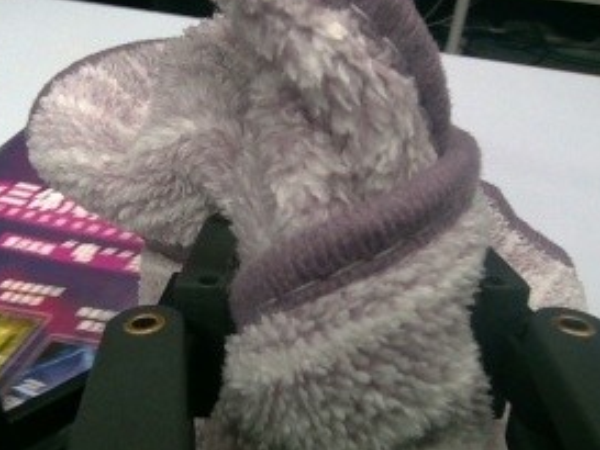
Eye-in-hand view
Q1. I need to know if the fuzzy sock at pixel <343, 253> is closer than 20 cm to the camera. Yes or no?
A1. Yes.

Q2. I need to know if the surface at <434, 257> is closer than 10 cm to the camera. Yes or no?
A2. Yes.

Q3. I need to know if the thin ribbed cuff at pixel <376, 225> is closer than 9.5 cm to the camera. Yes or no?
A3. Yes.

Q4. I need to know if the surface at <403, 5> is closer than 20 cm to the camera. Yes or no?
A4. Yes.

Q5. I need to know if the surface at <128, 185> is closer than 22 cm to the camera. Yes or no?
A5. Yes.

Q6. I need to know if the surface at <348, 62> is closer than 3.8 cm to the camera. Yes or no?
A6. No.

